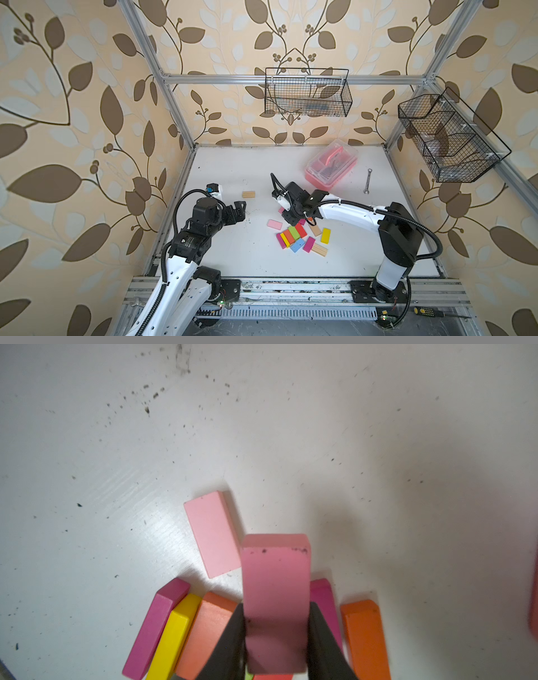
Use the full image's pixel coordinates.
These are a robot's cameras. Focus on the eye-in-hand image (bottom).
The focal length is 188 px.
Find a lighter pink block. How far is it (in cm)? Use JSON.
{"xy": [212, 533], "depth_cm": 14.8}
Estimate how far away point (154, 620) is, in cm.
13.8
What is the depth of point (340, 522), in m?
0.17
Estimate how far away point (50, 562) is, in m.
0.15
